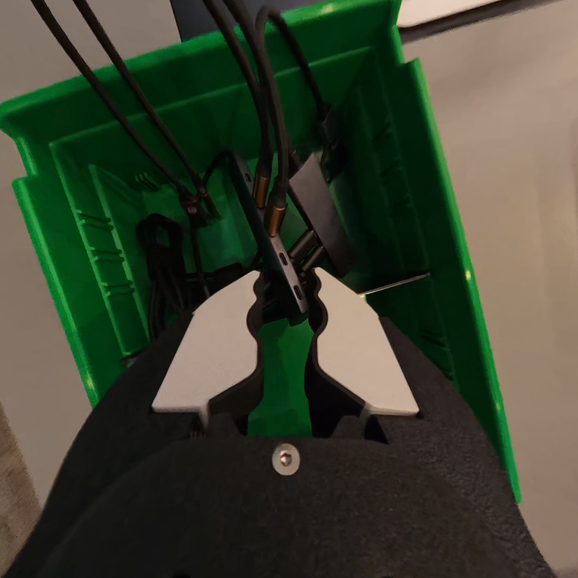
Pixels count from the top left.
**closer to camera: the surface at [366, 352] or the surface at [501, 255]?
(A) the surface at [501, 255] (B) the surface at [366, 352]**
B

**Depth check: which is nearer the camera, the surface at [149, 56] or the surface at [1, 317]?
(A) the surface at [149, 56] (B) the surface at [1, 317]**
A

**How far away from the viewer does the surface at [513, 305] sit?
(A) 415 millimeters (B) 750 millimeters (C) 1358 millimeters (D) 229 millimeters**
D

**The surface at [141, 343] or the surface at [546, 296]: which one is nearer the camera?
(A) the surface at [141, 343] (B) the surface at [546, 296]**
A

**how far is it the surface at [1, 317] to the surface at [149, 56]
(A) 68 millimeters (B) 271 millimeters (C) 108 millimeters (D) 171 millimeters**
B

